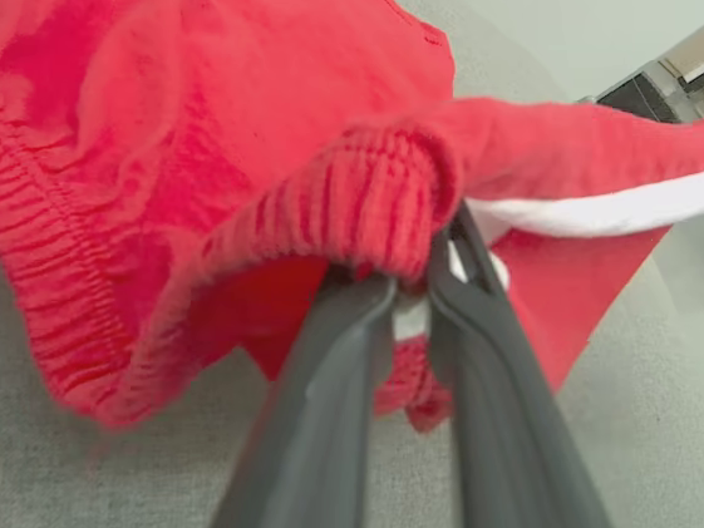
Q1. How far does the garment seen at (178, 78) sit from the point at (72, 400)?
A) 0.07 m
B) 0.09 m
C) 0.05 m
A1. B

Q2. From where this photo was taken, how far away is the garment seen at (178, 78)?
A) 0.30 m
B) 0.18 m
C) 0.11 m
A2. B

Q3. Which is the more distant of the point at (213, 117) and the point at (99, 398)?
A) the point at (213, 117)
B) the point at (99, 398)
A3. A

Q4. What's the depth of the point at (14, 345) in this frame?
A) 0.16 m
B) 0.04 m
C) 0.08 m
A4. A

